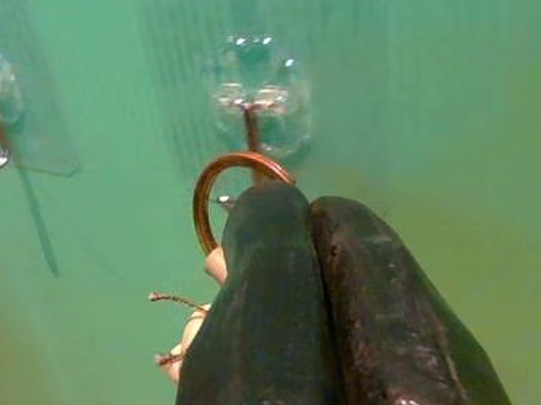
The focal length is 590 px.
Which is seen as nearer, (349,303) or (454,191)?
(349,303)

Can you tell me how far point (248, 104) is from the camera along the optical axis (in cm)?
12.2

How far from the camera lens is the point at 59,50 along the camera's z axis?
0.462 feet

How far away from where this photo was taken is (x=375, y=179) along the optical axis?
11.4 cm

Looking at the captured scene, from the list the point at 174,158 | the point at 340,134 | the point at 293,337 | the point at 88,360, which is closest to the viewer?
the point at 293,337

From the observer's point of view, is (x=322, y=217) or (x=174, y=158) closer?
(x=322, y=217)

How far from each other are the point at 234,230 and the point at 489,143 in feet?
0.15

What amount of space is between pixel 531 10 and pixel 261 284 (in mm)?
58

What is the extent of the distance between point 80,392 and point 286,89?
0.587 ft

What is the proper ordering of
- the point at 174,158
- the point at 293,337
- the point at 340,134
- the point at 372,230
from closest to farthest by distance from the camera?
the point at 293,337 → the point at 372,230 → the point at 340,134 → the point at 174,158

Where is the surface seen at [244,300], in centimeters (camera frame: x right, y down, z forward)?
(-0.3, 1.1, 6.8)

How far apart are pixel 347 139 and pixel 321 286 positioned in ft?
0.14

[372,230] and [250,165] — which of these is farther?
[250,165]

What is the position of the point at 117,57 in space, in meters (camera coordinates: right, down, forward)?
(-0.035, -0.033, 0.132)

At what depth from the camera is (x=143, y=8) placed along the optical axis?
0.12 metres

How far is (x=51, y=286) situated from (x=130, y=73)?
0.339 ft

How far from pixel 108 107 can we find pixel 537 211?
9.8 centimetres

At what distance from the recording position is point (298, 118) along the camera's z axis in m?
0.12

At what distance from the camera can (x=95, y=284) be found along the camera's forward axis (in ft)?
0.62

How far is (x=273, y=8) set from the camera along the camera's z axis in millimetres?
108

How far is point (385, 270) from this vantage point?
2.91 inches

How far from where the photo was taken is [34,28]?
14.1cm

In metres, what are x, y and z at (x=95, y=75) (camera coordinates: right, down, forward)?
(-0.042, -0.030, 0.139)
